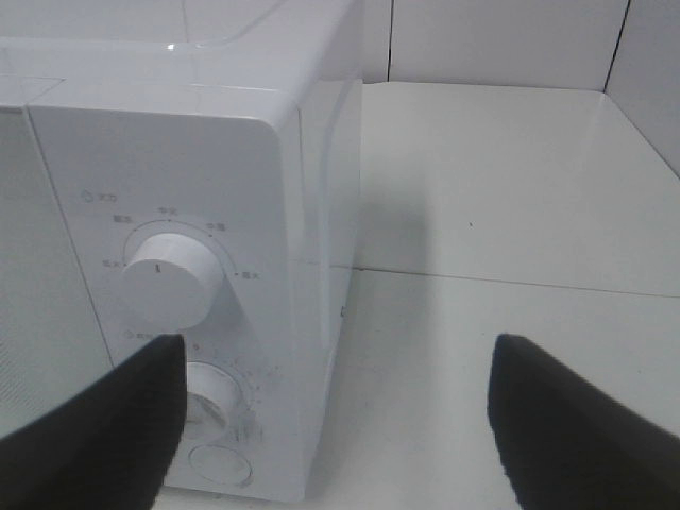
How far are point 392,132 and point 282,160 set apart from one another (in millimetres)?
659

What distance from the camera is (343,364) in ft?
1.41

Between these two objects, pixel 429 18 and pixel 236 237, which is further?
pixel 429 18

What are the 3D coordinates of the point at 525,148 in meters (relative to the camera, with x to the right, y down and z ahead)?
(0.272, -0.127, 0.784)

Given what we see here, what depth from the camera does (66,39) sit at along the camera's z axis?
270 millimetres

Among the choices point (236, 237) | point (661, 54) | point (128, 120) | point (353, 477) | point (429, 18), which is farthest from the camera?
point (429, 18)

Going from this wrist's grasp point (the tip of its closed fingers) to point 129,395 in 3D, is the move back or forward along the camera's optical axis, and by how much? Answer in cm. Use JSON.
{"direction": "back", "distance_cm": 3.2}

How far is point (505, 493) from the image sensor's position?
340 millimetres

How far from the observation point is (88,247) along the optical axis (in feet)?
0.74

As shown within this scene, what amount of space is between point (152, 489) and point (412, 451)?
294 mm

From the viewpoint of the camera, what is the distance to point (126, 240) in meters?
0.22

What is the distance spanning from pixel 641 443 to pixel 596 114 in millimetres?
945

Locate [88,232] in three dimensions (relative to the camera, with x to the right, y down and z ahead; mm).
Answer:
(-104, -1, 222)

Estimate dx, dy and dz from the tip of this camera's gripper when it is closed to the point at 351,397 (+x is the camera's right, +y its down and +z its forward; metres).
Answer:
(0.008, 0.092, 0.281)

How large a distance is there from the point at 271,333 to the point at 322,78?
12.6 cm

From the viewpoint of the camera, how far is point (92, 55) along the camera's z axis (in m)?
0.25

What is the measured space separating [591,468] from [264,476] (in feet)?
0.84

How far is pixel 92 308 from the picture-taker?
247mm

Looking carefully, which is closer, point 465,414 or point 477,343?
point 465,414

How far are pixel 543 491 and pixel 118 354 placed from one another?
22.0 centimetres

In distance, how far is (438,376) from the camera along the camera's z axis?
1.379ft

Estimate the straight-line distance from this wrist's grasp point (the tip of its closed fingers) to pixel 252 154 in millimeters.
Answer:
100

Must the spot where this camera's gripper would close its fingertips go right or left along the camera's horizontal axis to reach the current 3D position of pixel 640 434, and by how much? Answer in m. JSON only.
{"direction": "right", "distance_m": 0.044}

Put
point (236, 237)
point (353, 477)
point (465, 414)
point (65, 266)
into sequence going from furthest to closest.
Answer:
point (465, 414) → point (353, 477) → point (65, 266) → point (236, 237)

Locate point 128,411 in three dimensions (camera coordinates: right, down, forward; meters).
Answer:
(-0.035, 0.029, 0.088)

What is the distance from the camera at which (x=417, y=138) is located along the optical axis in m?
0.81

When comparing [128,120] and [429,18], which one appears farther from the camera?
[429,18]
